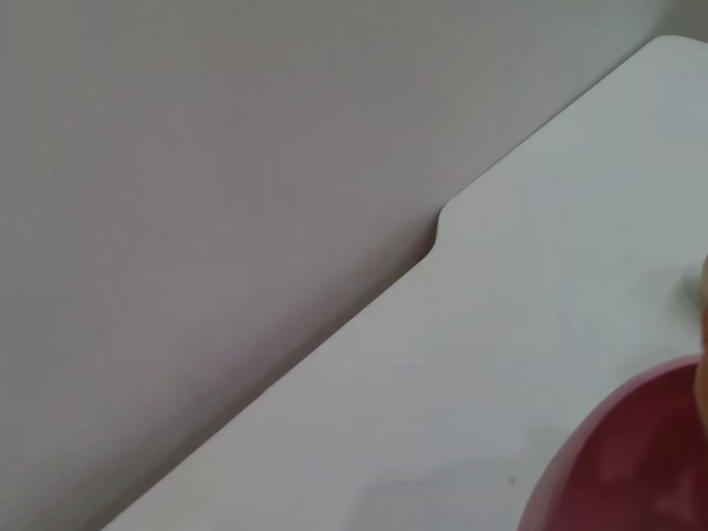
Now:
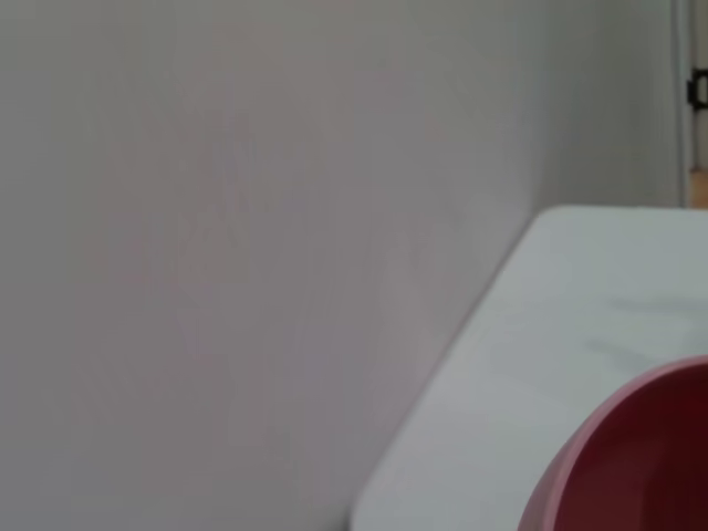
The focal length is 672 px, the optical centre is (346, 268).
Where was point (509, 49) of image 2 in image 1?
out of view
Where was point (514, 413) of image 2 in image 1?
[603, 181]
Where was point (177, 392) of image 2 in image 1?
[392, 24]
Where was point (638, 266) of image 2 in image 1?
out of view
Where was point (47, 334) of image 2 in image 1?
out of view
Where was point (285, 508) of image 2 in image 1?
[410, 179]
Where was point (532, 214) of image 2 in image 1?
[654, 32]
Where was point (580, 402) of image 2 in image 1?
[663, 187]
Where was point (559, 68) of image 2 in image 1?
out of view
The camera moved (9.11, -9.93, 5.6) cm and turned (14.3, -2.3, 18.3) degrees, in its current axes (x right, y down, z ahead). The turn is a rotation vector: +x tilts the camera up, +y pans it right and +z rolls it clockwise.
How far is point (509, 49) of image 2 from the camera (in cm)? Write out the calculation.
Same point in image 1: out of view, so can't triangulate
Depth ≈ 59.3 cm
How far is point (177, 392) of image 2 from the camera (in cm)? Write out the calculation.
Same point in image 1: (392, 24)
Lens distortion: small
Without the rotation = (392, 24) rotated by (-14.3, 2.3, -18.3) degrees = (367, 193)
Disparity in y = 193 - 392 = -199 px
Pixels from centre = 193 - 268 = -75 px
Depth = (focal length · move down - pixels from centre · move ahead) / disparity = (672 · (-9.93) - (-75) · 5.6) / (-199) = (-6672.96 - (-420)) / (-199) = -6252.96 / (-199) = 31.4 cm
